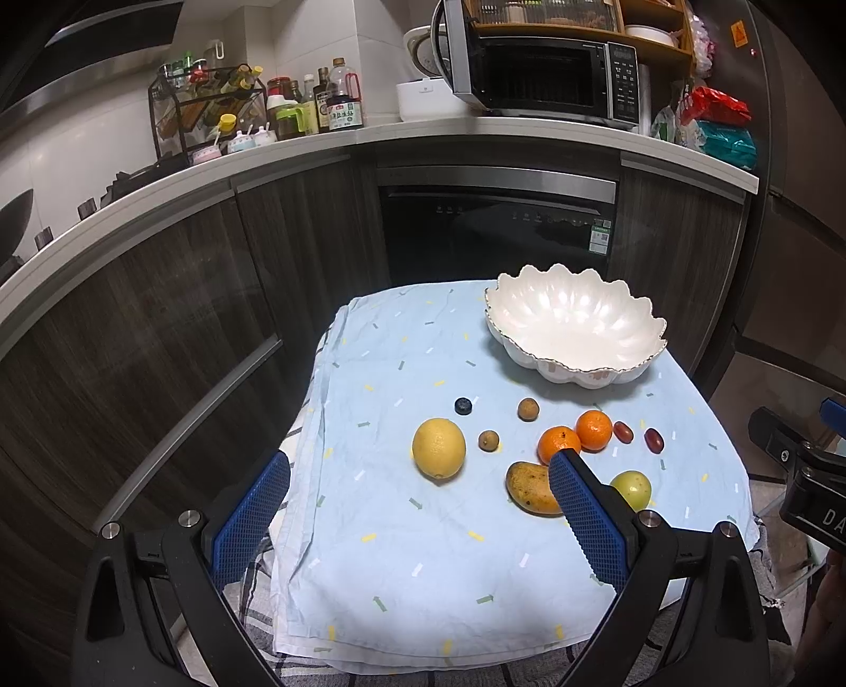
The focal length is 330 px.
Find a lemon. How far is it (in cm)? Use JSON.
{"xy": [439, 448], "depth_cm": 29.7}
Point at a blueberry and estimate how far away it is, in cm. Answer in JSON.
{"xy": [463, 406], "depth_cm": 38.4}
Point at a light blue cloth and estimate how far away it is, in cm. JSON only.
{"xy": [423, 529], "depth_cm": 27.6}
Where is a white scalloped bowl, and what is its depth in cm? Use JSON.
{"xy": [574, 325], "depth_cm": 49.8}
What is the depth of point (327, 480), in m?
0.32
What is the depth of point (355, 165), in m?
0.71
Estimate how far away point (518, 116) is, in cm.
67.5
